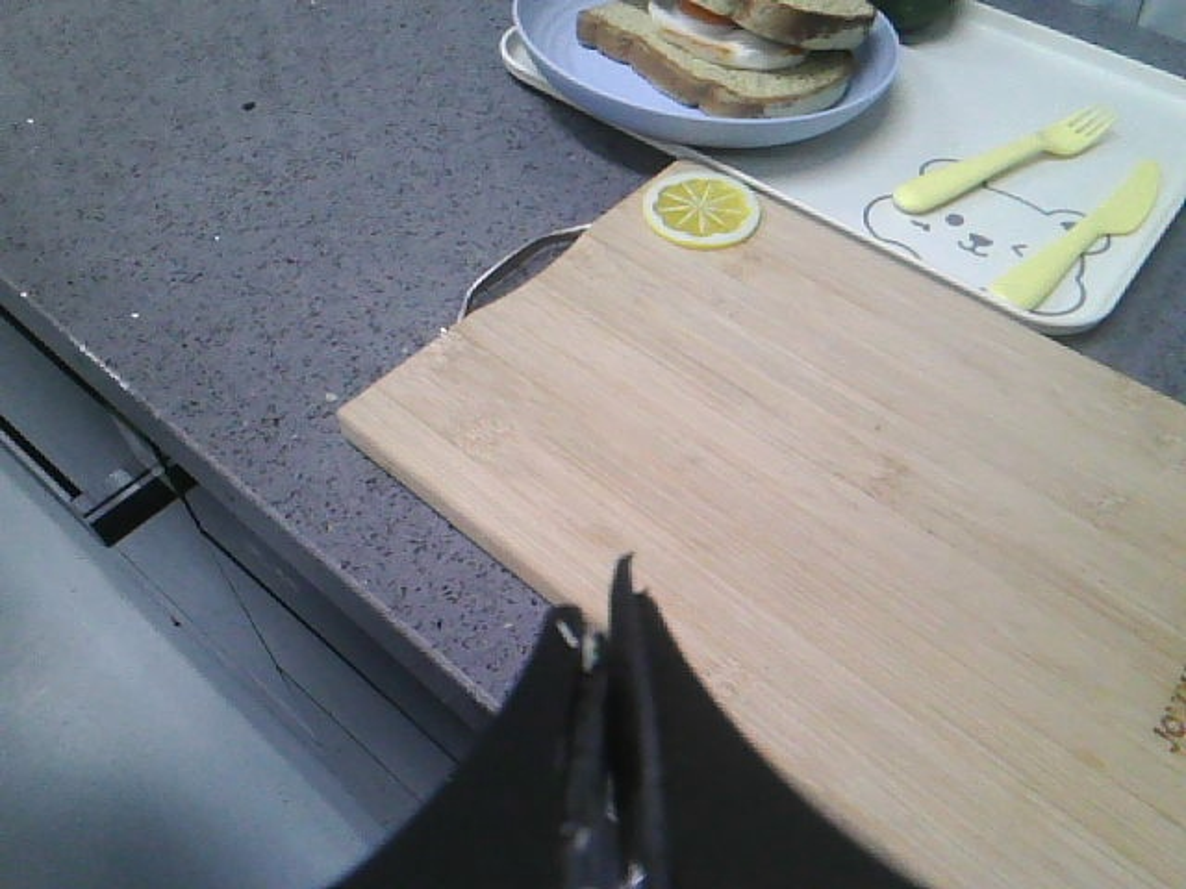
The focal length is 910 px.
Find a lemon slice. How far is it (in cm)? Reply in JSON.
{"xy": [699, 208], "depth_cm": 45.3}
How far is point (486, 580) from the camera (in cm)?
34.1
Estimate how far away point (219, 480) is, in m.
0.375
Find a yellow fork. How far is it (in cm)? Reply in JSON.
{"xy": [1001, 158], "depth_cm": 50.0}
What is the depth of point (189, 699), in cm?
113.3
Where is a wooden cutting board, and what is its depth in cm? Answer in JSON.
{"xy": [818, 500], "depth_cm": 35.0}
